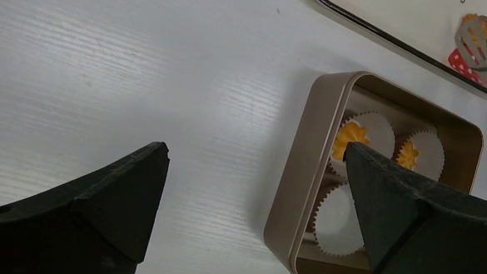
To grab the paper cup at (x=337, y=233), should the operator jog the gripper to the left or right, as seen in the camera image?
Answer: right
Which half of the photo would a careless crop have to discard to lose the part of the tray at (x=413, y=8), left or right?
Answer: right
Because of the paper cup, which side of the frame is the safe lane, left or right?
Answer: left
If the two vertical halves of the frame changed places, would the part of the tray at (x=413, y=8) be found to the right of the centre line?
Answer: no
